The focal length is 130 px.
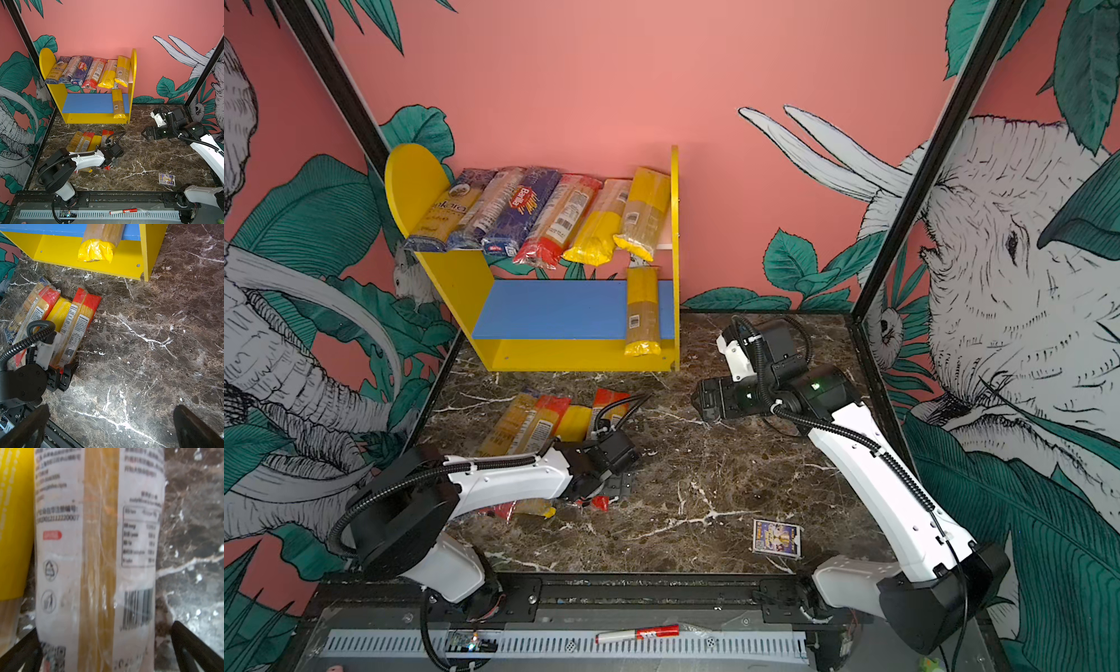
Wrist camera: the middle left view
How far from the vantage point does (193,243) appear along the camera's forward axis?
36.2cm

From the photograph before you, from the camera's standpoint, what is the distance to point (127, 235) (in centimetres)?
25.8

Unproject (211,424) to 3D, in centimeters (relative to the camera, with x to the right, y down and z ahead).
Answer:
(22.2, 18.4, 27.7)

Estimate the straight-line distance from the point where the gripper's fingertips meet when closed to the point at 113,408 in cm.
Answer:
28.2

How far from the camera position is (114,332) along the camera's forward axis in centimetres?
38.3

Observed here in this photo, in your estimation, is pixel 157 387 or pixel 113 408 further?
pixel 113 408

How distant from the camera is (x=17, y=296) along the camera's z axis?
0.546 meters

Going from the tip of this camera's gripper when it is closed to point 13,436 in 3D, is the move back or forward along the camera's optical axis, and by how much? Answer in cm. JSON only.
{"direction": "back", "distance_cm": 3.2}

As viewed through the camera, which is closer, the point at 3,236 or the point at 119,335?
the point at 119,335

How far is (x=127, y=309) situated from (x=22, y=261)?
1.820 ft

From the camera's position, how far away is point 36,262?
0.546 meters

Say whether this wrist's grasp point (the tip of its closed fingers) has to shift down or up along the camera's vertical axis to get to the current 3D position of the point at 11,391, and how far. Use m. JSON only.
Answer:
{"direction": "down", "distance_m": 0.023}

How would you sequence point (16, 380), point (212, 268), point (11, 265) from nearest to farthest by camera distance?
point (16, 380) < point (212, 268) < point (11, 265)

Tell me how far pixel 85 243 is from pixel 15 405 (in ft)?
0.978

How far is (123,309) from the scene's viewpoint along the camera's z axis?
0.388 m

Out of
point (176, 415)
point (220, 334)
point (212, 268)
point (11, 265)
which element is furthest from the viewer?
point (11, 265)

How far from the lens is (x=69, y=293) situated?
1.517 feet

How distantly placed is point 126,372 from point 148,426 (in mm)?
132

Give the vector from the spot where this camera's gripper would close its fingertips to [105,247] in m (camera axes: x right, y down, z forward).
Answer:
(-0.012, -0.207, 0.144)

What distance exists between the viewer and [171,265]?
36.8 cm

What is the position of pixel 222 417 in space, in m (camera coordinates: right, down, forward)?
(0.243, 0.167, 0.274)

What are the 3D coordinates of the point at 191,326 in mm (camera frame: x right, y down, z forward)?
(204, -21, 324)

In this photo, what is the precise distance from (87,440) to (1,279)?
0.739 meters

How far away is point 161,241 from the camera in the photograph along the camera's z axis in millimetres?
371

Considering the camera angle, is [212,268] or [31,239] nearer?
[212,268]

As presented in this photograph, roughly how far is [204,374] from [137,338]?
17.5cm

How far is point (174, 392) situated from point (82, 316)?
1.048ft
